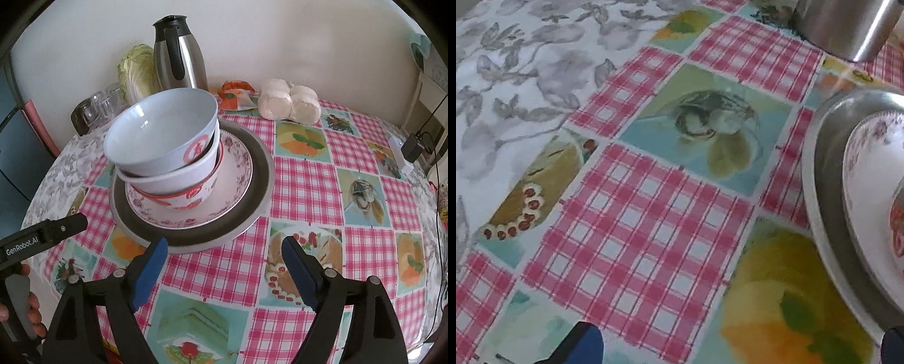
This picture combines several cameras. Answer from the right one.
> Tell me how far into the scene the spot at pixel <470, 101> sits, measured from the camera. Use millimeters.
287mm
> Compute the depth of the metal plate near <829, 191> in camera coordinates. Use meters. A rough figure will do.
0.17m
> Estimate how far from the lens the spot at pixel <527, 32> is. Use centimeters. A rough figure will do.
35cm
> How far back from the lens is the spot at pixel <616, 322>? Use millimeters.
188mm
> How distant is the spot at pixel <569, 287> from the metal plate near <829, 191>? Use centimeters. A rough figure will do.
17cm
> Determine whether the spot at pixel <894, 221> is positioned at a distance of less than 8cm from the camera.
no
